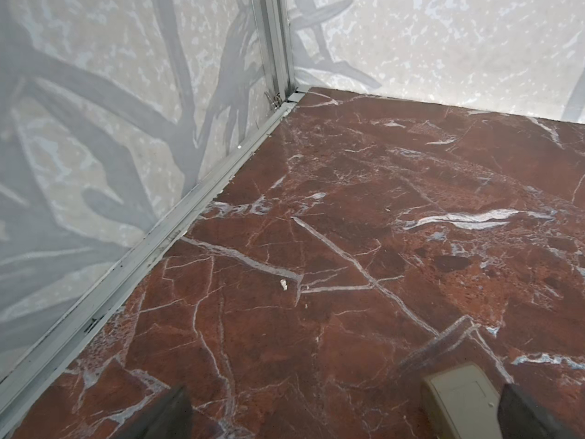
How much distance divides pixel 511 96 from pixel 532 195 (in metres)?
0.181

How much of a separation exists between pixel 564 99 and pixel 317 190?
32.8 centimetres

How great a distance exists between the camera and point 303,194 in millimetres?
283

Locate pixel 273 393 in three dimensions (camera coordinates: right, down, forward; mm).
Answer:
(-9, 89, 173)

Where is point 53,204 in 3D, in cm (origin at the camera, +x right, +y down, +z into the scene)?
(-17.7, -1.0, 27.0)

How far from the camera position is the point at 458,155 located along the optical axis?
294 millimetres

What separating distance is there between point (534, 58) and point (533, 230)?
229mm

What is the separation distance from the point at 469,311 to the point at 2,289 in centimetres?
32.0

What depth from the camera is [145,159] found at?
331 mm

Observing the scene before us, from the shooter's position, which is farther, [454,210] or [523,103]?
[523,103]

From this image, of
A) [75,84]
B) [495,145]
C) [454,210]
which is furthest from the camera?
[495,145]

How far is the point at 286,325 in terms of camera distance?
199 mm

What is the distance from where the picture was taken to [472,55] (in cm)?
35.2

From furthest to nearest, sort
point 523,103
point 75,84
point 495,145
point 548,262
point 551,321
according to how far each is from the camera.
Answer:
point 523,103 > point 495,145 > point 75,84 > point 548,262 > point 551,321

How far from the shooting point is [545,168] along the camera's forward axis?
0.864 feet

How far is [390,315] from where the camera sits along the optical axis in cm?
19.1

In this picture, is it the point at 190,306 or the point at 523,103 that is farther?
the point at 523,103

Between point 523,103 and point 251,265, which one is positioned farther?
point 523,103

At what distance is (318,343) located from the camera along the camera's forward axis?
7.39 inches

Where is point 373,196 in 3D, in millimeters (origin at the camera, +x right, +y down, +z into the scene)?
(73, -19, 268)

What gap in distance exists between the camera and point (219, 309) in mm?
215

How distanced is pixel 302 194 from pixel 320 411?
0.166 meters

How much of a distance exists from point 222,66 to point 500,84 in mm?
343
